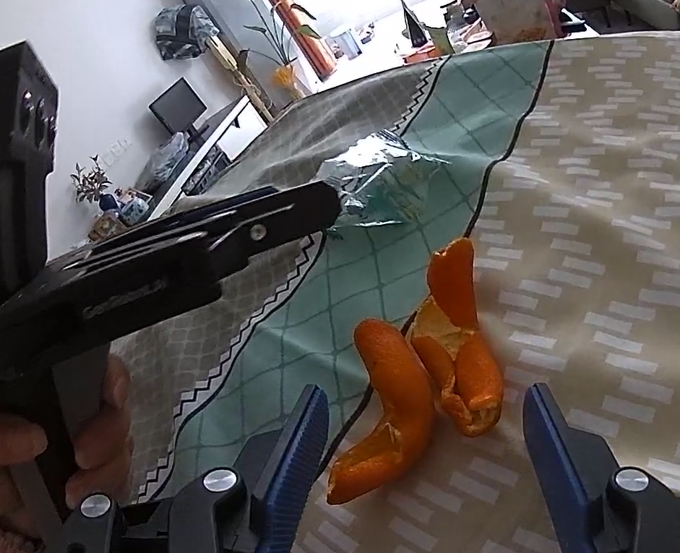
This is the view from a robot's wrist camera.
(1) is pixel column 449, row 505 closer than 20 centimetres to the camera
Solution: Yep
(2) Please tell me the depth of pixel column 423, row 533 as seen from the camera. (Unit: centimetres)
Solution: Somewhere near 10.9 centimetres.
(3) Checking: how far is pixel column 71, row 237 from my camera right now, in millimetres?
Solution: Estimated at 1894 millimetres.
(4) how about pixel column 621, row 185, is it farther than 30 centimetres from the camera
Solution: Nope
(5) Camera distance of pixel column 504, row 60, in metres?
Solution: About 0.255 metres.
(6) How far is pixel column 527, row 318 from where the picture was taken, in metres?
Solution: Roughly 0.140 metres.
